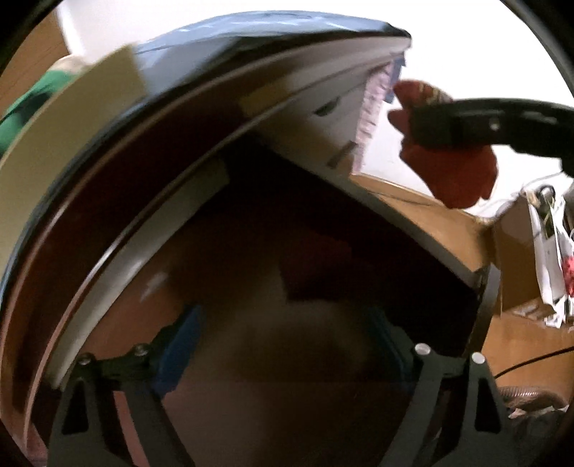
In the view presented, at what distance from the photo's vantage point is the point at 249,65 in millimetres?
85

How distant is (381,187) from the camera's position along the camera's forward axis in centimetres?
94.5

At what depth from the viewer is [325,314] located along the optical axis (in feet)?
0.57

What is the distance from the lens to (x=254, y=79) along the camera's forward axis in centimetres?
9.7

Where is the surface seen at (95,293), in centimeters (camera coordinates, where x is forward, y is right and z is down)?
(15.5, -18.2, 4.7)

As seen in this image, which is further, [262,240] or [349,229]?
[262,240]

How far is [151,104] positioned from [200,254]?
152mm

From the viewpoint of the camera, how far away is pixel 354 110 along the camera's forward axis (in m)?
0.35

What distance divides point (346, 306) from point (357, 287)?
2.0cm

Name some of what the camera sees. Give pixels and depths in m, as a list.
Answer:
- dark drawer (305, 323): 0.172 m

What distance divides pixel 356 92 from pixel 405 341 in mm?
399

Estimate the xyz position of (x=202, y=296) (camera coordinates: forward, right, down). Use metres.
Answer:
(0.185, -0.070, 0.045)

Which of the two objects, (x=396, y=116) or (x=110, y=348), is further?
(x=110, y=348)

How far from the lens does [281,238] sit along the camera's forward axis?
0.671 feet

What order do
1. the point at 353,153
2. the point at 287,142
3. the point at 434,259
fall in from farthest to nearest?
the point at 353,153 → the point at 287,142 → the point at 434,259

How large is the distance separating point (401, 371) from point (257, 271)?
0.483ft

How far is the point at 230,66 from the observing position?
8.1cm

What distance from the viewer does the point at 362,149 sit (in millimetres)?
523
